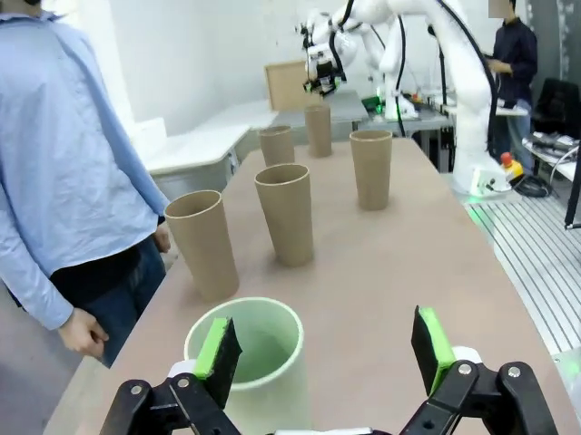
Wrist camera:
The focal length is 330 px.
Distance of point (450, 230) relative to the mint cup located at (251, 357), in millimetres?

They're about 477 mm apart.

Quick one: depth of the mint cup located at (251, 357), in millimetres?

Maybe 269 mm.

Checking: how far is point (556, 167) from point (331, 357), in millimetres?

Best guess: 1078 mm.

How far apart, point to point, are point (528, 191) and point (316, 420), in millimetres?

I get 1048 mm.

I wonder if point (556, 167) is further away from the camera than point (416, 78). (Y/N)

N

If you measured from the camera, would point (316, 420) or point (557, 166) be closer?

The nearer one is point (316, 420).

What's nearer the camera in this picture, point (331, 357) or point (528, 191)?

point (331, 357)

